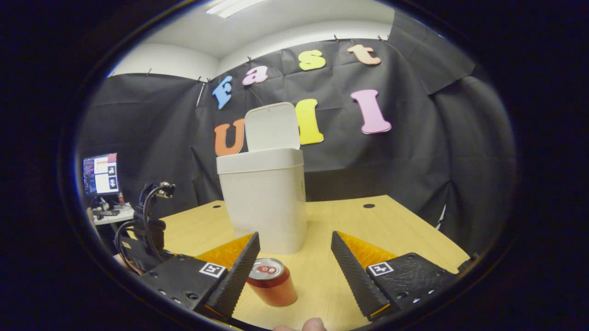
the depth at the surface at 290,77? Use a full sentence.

The distance between the lens and the surface at 290,77 is 80.8cm.

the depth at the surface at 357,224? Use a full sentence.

The distance between the lens and the surface at 357,224 is 43.9cm.

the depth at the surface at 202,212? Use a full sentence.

The distance between the lens and the surface at 202,212 is 68.3cm.

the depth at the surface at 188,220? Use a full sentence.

The distance between the lens and the surface at 188,220 is 54.6cm.

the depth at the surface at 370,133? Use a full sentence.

The distance between the lens and the surface at 370,133 is 65.6cm.

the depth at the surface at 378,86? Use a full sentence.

The distance between the lens and the surface at 378,86 is 60.1cm.

